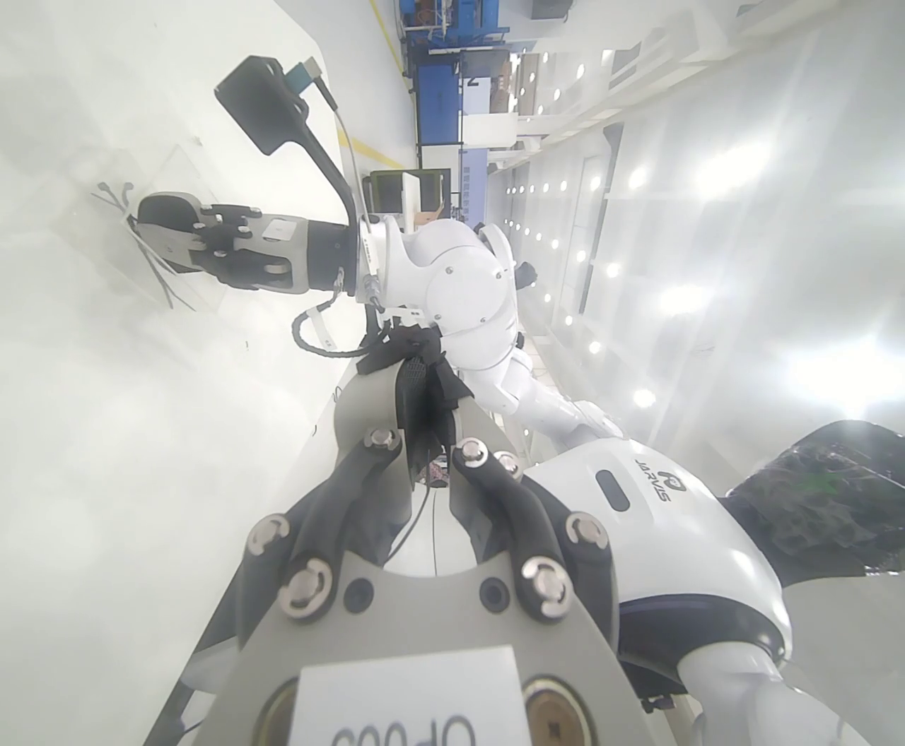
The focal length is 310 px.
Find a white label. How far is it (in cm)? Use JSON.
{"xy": [463, 698], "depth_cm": 4.7}
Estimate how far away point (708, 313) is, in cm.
395.4
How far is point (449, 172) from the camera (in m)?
3.17
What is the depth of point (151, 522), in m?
0.26
